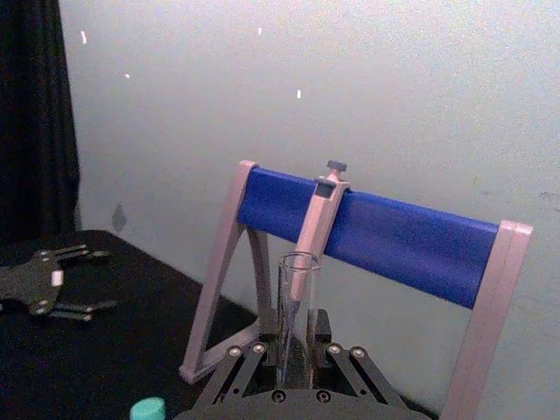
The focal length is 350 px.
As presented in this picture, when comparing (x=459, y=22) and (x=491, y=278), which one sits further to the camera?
(x=459, y=22)

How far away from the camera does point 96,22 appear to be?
0.752 m

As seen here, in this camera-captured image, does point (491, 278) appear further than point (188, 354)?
No

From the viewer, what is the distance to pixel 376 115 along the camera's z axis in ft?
1.367

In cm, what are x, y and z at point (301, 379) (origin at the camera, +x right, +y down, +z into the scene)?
(1.0, 6.9, 14.0)

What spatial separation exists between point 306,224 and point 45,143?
825 mm

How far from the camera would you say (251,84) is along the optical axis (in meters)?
0.525

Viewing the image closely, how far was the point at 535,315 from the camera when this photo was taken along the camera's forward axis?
1.135 ft

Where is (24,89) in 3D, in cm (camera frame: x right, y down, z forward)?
(-61.7, -29.3, 82.9)

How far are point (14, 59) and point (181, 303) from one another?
0.714 m

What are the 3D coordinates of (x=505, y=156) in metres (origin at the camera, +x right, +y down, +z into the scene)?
(0.229, -0.054, 0.344)

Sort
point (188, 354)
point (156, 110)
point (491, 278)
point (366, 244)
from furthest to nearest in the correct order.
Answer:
1. point (156, 110)
2. point (188, 354)
3. point (366, 244)
4. point (491, 278)

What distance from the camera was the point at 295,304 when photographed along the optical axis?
5.32 inches

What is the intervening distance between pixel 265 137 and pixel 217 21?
20.7cm

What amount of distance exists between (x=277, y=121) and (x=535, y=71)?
30.6 cm

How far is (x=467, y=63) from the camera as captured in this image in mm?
351

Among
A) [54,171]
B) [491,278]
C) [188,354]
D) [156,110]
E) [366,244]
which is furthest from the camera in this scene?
[54,171]

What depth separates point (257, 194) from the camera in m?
0.400

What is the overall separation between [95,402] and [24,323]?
204 millimetres

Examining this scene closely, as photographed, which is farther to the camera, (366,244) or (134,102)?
(134,102)

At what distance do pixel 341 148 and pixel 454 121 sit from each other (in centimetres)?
13.7

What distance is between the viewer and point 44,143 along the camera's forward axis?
0.849 metres

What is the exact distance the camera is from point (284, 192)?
37.9cm
